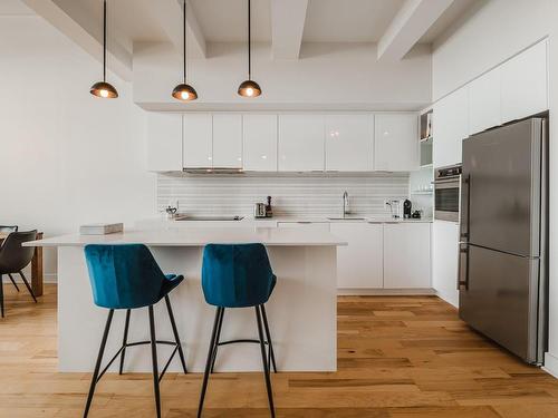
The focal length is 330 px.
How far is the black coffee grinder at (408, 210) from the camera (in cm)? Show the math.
Endpoints: (407, 198), (407, 219)
Real size ≈ 26.7 cm
Apparent size = 219 − 198 = 21 px
Distance = focal length × real size / apparent size = 330 × 26.7 / 21 = 419.6 cm
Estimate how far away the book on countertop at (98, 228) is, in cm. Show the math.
Endpoints: (79, 230), (123, 228)
Real size ≈ 31.5 cm
Apparent size = √((123 − 79)² + (230 − 228)²) = 44 px
Distance = focal length × real size / apparent size = 330 × 31.5 / 44 = 236.2 cm
